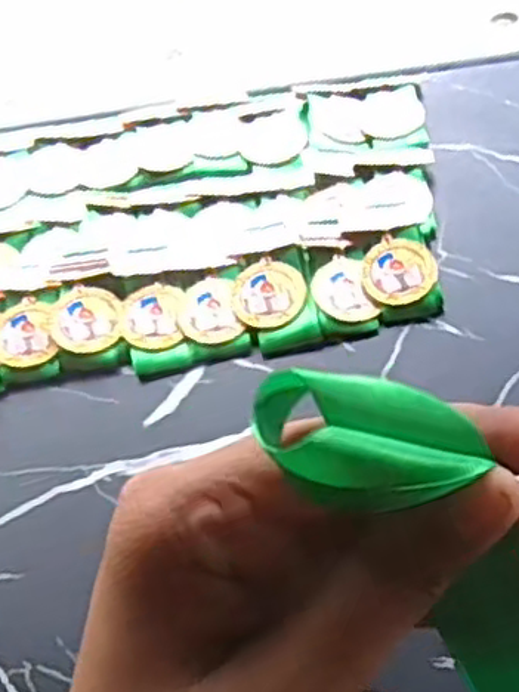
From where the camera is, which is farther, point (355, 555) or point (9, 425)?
point (9, 425)

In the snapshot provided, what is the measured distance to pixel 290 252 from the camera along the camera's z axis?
18.36 inches

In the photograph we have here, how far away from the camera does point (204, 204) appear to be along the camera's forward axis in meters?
0.504

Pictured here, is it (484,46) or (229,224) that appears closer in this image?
(229,224)

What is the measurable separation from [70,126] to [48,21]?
162.5 cm

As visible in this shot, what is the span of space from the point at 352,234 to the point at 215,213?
0.079 meters

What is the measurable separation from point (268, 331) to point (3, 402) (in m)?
0.136

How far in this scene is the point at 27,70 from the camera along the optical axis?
1968 mm

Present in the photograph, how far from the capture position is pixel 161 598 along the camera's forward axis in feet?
0.533

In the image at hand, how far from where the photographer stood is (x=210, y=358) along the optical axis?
448mm

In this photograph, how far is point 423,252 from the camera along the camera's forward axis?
45.3 cm

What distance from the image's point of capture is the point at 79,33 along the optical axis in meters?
2.017

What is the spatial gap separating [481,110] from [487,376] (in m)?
0.187

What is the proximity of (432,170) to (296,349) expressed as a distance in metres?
0.138

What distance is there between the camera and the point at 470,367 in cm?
42.2

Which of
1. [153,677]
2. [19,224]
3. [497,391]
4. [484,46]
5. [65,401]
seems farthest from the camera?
[484,46]

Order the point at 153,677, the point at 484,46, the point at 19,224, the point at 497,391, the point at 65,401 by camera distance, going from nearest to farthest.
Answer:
the point at 153,677
the point at 497,391
the point at 65,401
the point at 19,224
the point at 484,46

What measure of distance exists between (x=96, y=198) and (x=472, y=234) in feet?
0.686

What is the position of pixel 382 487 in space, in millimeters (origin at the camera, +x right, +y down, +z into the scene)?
(21, 24, 151)

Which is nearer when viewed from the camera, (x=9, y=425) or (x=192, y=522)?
(x=192, y=522)

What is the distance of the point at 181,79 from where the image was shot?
1.921m

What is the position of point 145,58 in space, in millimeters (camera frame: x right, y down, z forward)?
(-241, -618, 1989)

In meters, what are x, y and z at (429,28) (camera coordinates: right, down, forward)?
(0.351, -0.651, 1.843)
